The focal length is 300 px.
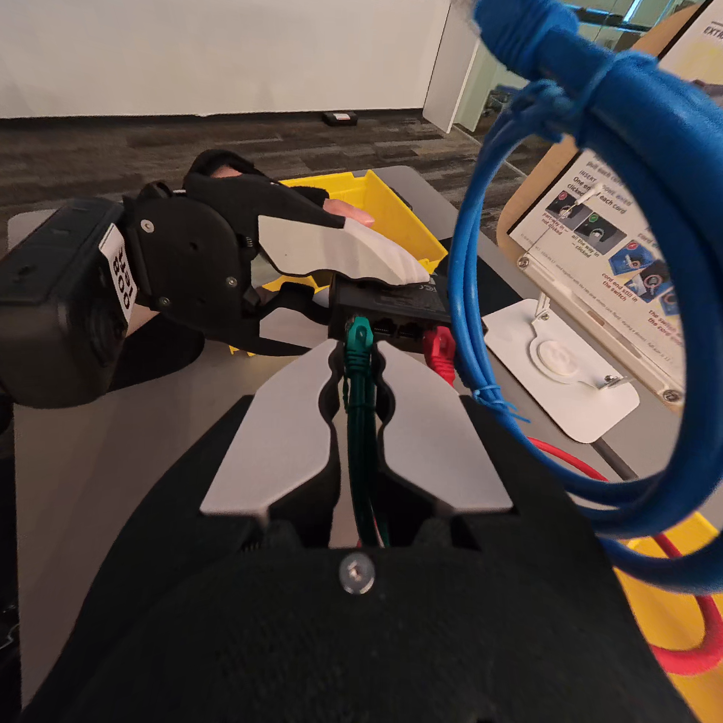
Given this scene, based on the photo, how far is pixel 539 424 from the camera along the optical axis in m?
0.402

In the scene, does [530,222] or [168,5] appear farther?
[168,5]

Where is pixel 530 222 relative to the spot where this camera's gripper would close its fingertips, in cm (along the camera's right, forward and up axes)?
(19.9, 20.9, 15.6)

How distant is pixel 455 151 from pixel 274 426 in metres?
3.313

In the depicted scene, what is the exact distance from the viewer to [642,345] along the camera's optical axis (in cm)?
29.3

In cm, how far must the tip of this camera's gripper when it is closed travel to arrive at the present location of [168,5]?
283.3

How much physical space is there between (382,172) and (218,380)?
61.3cm

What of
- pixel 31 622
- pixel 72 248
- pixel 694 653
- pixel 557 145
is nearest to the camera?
pixel 72 248

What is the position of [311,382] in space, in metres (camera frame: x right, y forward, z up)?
(-0.016, 0.101, -0.007)

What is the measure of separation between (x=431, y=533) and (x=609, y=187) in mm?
395

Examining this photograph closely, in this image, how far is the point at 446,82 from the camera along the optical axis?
2.711 metres

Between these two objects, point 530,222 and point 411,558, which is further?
point 530,222

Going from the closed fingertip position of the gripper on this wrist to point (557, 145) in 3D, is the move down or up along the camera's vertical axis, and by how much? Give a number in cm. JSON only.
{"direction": "up", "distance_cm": 22.9}

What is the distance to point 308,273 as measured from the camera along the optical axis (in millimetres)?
159

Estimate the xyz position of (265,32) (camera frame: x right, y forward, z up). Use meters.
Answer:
(-0.647, 2.039, 2.208)

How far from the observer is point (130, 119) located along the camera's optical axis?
207.2 centimetres

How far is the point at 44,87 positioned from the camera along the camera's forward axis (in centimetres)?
175.2

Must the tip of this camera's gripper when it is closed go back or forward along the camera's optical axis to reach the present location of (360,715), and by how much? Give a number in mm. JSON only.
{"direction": "back", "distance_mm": 108}

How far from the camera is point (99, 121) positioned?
1988 millimetres

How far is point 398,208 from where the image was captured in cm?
44.9

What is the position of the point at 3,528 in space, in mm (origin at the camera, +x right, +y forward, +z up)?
(-357, 302, -167)

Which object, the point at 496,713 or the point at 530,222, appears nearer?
the point at 496,713

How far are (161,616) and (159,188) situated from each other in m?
0.163

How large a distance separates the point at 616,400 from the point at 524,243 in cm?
27.5

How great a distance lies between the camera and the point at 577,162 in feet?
1.042

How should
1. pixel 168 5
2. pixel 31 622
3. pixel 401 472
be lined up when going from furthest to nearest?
1. pixel 168 5
2. pixel 31 622
3. pixel 401 472
